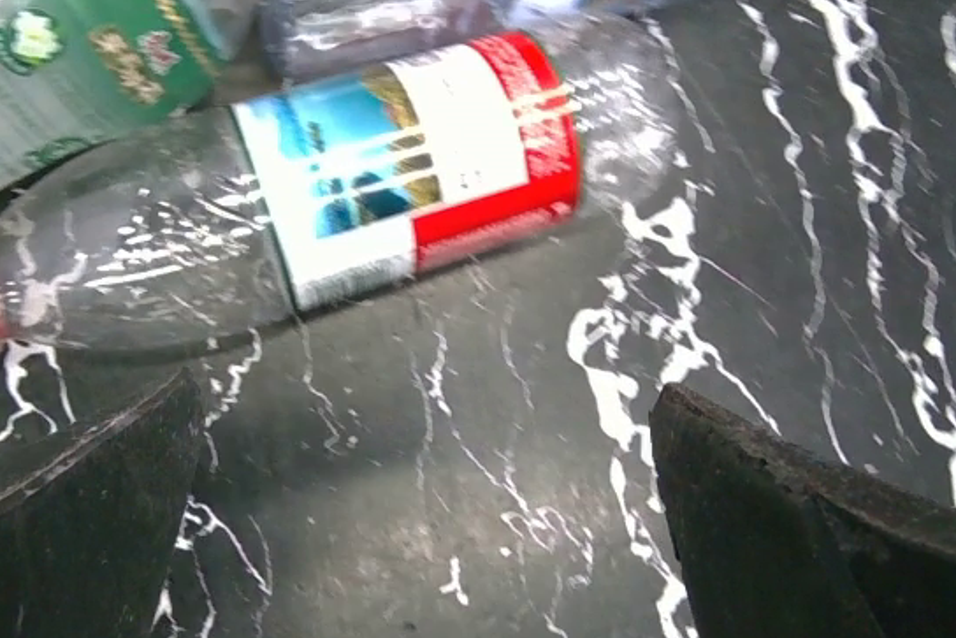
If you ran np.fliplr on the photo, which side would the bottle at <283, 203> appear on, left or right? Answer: right
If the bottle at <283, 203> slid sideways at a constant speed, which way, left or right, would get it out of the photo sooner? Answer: left
